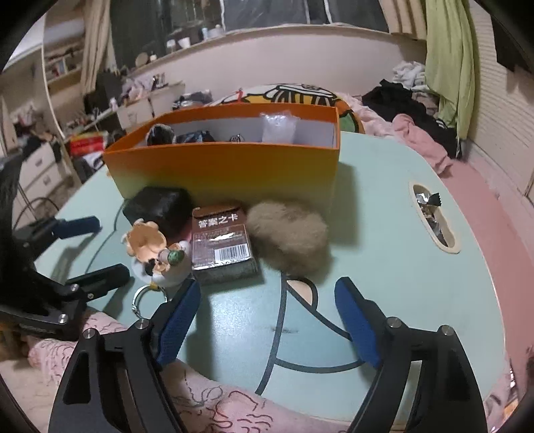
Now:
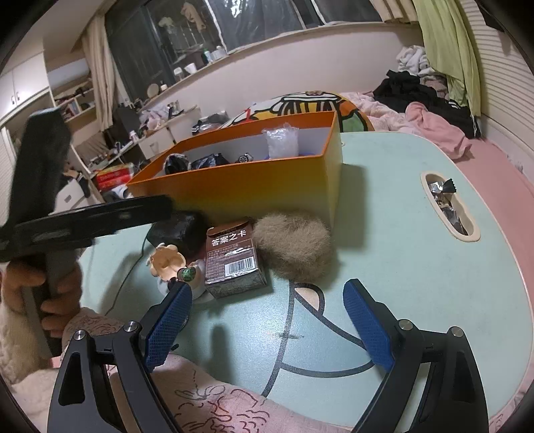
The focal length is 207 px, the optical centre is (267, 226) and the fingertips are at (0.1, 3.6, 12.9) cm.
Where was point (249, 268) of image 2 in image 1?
[243, 256]
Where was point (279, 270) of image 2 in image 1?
[271, 260]
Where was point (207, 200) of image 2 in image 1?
[193, 178]
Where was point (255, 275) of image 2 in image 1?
[248, 264]
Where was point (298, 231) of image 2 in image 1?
[297, 222]
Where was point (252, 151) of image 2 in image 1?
[244, 133]
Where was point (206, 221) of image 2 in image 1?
[191, 200]
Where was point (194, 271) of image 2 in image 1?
[182, 255]
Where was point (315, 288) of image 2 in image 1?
[308, 282]
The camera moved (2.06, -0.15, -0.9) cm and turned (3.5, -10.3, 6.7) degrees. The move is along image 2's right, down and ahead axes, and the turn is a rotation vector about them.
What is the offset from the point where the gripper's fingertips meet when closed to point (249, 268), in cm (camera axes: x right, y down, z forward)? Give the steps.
Same point in image 1: (243, 256)
Lens distortion: small
Without the rotation = (243, 256) rotated by (-3.5, 10.3, -6.7) degrees = (285, 269)
Shift in x = 285 − 249 = 36 px
Pixels from centre = 285 − 267 = 18 px
Depth = (focal length × move right − pixels from centre × move ahead) / shift = (207 × 2.06 − 18 × (-0.9)) / 36 = (426.42 − (-16.2)) / 36 = 442.62 / 36 = 12.3 cm
Right of the camera = (x − centre x) × depth / focal length = (249 − 267) × 12.3 / 207 = -1.1 cm
Down from the camera = (y − centre y) × depth / focal length = (268 − 226) × 12.3 / 207 = 2.5 cm
Offset = (right, down, depth) − fingertips = (-1.1, 2.5, 12.3) − (0.1, 3.6, 12.9) = (-1.2, -1.1, -0.6) cm
Between the fingers? maybe
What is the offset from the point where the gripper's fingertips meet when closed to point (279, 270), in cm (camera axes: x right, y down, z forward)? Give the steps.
Same point in image 1: (271, 260)
Lens distortion: small
Without the rotation = (271, 260) rotated by (-3.5, 10.3, -6.7) degrees = (314, 271)
Shift in x = 314 − 279 = 35 px
Pixels from centre = 314 − 267 = 47 px
Depth = (focal length × move right − pixels from centre × move ahead) / shift = (207 × 2.06 − 47 × (-0.9)) / 35 = (426.42 − (-42.3)) / 35 = 468.72 / 35 = 13.4 cm
Right of the camera = (x − centre x) × depth / focal length = (279 − 267) × 13.4 / 207 = 0.8 cm
Down from the camera = (y − centre y) × depth / focal length = (270 − 226) × 13.4 / 207 = 2.8 cm
Offset = (right, down, depth) − fingertips = (0.8, 2.8, 13.4) − (0.1, 3.6, 12.9) = (0.7, -0.8, 0.5) cm
Between the fingers? maybe
